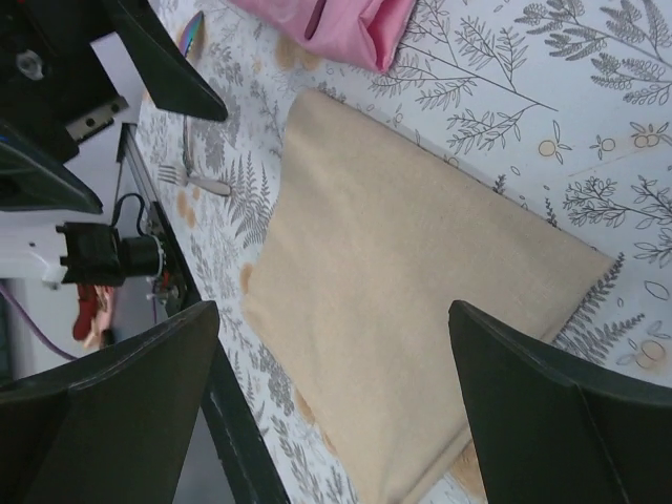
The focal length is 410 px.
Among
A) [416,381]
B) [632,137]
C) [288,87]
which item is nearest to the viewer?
[632,137]

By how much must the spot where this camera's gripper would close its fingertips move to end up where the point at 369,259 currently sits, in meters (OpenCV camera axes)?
(0.026, -0.017, 0.157)

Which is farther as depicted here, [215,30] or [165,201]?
[165,201]

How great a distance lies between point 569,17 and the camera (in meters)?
0.20

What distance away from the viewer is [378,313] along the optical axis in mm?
301

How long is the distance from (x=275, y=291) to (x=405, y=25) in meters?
0.25

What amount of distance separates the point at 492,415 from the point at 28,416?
3.93 inches

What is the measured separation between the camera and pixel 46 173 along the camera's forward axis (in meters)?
0.21

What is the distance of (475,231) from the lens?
0.794 feet

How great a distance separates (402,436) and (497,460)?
0.641 ft

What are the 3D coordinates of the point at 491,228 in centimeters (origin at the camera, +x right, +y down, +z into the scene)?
(8.8, -1.6, 23.4)

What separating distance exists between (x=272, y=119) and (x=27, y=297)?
2.70 m

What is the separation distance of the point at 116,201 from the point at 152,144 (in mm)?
272

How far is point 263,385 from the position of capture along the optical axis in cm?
44.3

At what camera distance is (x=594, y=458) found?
65mm

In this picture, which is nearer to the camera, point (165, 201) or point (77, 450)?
point (77, 450)

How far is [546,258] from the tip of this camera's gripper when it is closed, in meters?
0.13

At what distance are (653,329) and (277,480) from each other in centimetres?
38.2

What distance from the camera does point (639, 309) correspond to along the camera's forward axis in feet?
0.60

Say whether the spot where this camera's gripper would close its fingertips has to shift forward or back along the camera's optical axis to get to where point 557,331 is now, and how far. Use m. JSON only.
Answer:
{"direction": "forward", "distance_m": 0.059}

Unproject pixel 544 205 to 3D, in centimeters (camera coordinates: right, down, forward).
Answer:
(10.7, -2.7, 21.2)

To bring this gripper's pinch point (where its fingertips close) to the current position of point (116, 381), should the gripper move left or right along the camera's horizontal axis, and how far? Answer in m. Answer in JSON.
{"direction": "left", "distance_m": 0.042}

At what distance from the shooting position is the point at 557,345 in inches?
8.31

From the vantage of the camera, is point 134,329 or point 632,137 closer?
point 632,137

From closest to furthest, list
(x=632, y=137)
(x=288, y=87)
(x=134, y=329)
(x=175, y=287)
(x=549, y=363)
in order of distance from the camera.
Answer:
(x=549, y=363) → (x=632, y=137) → (x=288, y=87) → (x=175, y=287) → (x=134, y=329)

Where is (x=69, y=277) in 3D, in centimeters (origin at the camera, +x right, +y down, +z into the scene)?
(-35.3, 2.8, 54.1)

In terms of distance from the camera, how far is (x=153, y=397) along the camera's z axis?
97 mm
